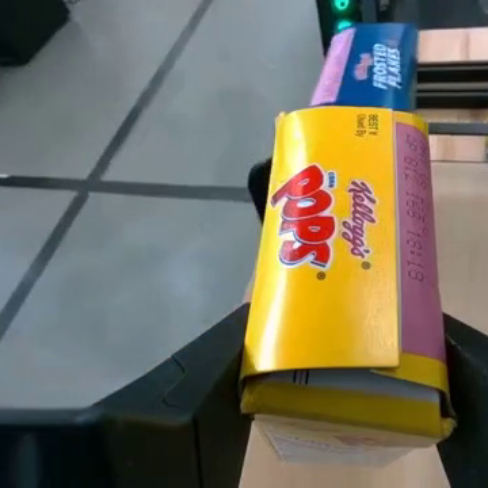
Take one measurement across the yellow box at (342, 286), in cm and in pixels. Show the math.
Actual size ≈ 3.6 cm
Edge pixels: (254, 286), (437, 286)
Size in the image = 437 - 254 = 183 px
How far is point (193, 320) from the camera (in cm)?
145.2
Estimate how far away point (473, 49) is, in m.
0.61
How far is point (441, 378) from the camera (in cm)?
7.7
